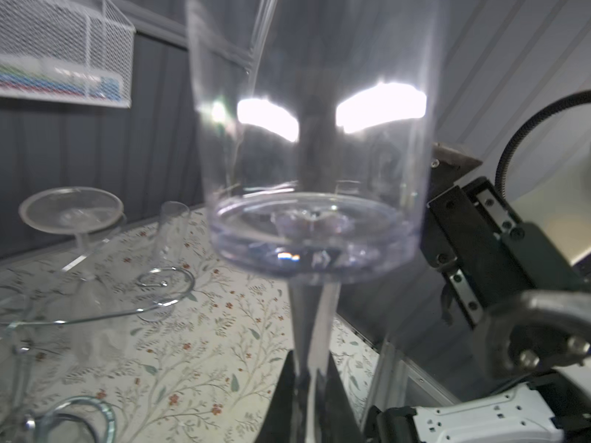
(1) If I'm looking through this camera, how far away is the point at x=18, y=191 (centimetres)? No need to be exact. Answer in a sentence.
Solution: The point at x=18, y=191 is at a depth of 48 cm.
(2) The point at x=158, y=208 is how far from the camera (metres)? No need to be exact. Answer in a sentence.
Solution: Seen from the camera, the point at x=158, y=208 lies at a depth of 0.77 m.
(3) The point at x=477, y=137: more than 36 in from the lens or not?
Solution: Nope
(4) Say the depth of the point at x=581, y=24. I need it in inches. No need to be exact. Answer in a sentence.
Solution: Measured from the camera, the point at x=581, y=24 is 16 in away.
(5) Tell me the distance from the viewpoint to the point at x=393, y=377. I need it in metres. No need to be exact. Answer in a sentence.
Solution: The distance from the camera to the point at x=393, y=377 is 0.65 m.
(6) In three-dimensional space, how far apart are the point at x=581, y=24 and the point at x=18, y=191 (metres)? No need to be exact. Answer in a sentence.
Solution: In the real scene, the point at x=581, y=24 and the point at x=18, y=191 are separated by 1.03 m, point to point.
